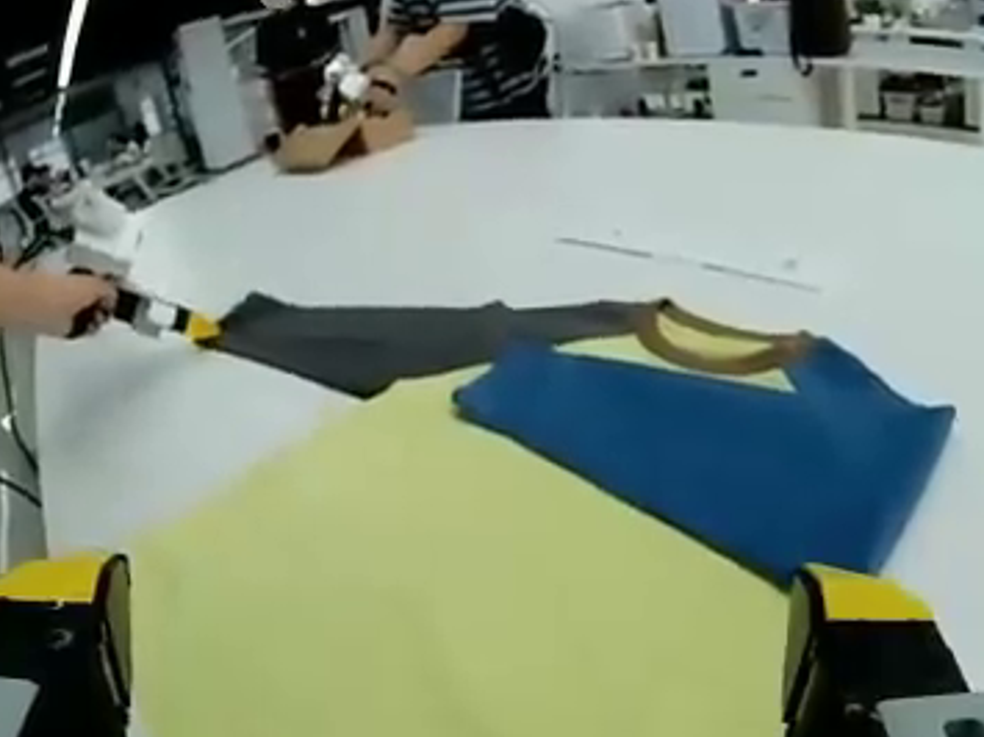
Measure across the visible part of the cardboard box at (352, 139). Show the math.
Actual size ≈ 37.2 cm
Endpoints: (275, 158), (410, 126)
Apparent size = √((410 - 275)² + (158 - 126)²) = 139 px
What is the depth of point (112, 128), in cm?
496.0
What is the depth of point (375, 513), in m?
0.305
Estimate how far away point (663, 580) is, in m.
0.217
